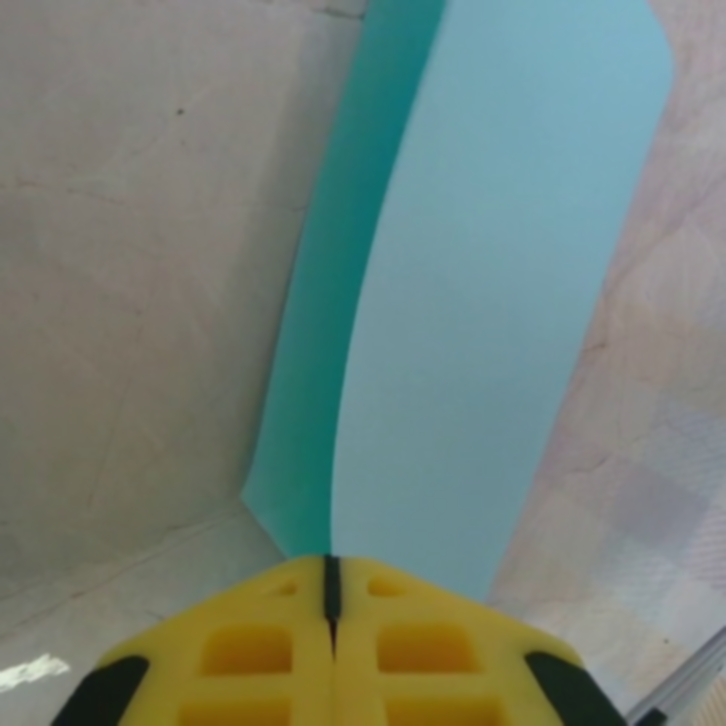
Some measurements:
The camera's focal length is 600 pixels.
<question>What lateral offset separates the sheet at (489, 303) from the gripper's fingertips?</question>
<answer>In the left-right direction, the sheet at (489, 303) is displaced from the claw by 0.031 metres right.</answer>
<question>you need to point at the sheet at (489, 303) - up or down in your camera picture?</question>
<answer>Aiming the end effector at the sheet at (489, 303) requires, in the camera image, a move up.</answer>
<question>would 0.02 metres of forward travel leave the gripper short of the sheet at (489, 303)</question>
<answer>yes</answer>
